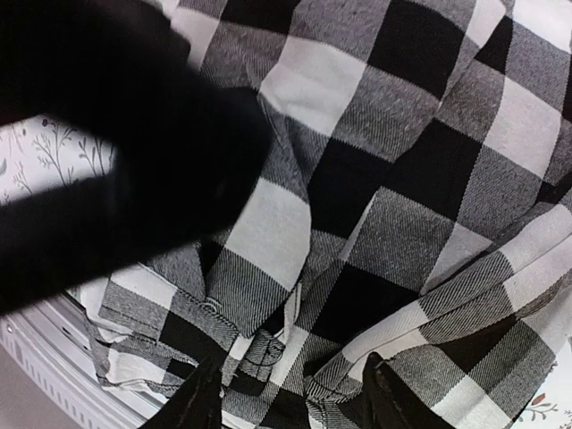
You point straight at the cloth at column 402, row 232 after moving 5.1 centimeters right and 2.2 centimeters up.
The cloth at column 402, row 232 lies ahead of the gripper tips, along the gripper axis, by 5.4 centimeters.
